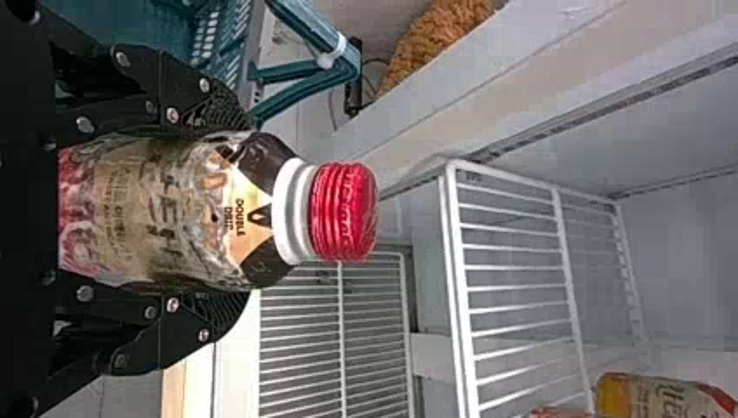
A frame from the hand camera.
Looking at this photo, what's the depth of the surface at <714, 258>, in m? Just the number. 0.429
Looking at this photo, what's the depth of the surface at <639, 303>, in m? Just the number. 0.480
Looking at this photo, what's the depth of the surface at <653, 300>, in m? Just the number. 0.471
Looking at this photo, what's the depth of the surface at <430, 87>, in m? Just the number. 0.262
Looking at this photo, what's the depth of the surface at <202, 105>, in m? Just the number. 0.141
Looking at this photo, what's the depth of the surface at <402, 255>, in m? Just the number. 0.863
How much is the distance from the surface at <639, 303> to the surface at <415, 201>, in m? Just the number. 0.318
